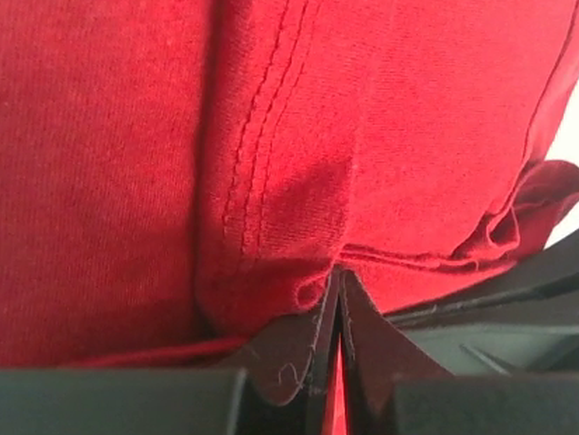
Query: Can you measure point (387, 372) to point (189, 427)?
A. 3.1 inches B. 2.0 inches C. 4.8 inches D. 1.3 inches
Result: B. 2.0 inches
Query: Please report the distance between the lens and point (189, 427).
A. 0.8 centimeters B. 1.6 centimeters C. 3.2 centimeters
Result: C. 3.2 centimeters
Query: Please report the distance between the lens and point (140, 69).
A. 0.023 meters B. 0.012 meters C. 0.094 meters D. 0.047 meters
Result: C. 0.094 meters
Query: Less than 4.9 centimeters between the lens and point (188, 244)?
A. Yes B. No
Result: B. No
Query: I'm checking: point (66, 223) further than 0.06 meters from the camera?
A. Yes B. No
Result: A. Yes
